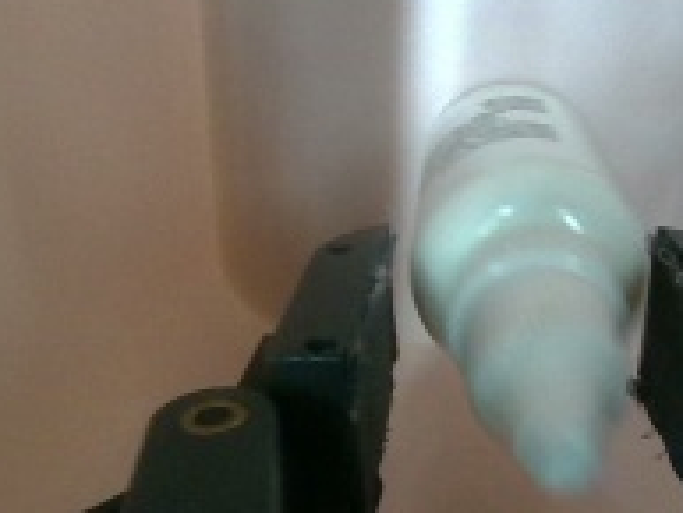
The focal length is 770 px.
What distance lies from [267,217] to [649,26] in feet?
0.252

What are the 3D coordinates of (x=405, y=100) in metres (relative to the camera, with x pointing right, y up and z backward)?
(0.011, 0.027, -0.135)

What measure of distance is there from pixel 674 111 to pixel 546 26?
28 mm

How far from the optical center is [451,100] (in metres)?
0.125

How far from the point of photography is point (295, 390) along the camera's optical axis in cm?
7.7

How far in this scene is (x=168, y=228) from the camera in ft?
0.480

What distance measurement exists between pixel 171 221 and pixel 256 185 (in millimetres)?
17

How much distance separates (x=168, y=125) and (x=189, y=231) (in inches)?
0.81

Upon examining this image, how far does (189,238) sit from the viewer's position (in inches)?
5.90

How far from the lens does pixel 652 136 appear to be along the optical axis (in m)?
0.130

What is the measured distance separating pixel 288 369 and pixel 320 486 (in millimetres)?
12

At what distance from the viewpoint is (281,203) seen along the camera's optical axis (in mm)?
148

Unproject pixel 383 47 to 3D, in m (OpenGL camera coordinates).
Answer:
(0.008, 0.036, -0.132)

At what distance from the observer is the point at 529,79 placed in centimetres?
11.7

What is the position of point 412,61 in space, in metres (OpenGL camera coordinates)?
(0.012, 0.033, -0.132)

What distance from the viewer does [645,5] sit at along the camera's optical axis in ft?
0.396

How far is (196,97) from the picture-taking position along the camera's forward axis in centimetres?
14.1
